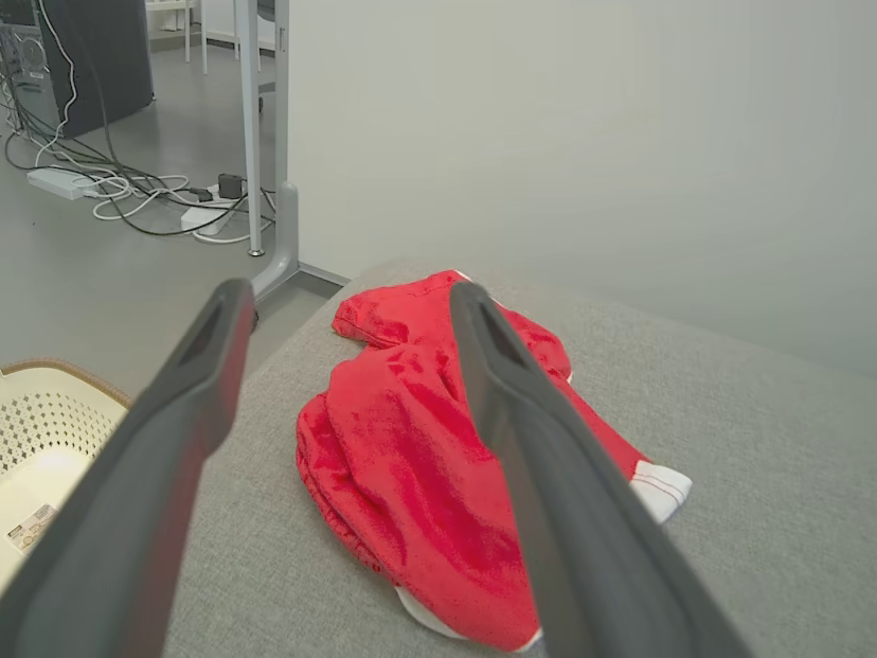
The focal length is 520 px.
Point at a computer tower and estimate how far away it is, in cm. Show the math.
Location: (101, 34)
Edges: (2, 69), (146, 47)
Apparent size = √((146 - 2)² + (69 - 47)²) = 146 px
Real size ≈ 45.4 cm
Distance from the camera = focal length × real size / apparent size = 520 × 45.4 / 146 = 161.7 cm
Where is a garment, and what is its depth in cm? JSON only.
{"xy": [403, 476], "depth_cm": 25.9}
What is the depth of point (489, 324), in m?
0.09
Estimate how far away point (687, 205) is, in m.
0.67
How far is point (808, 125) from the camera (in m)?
0.57
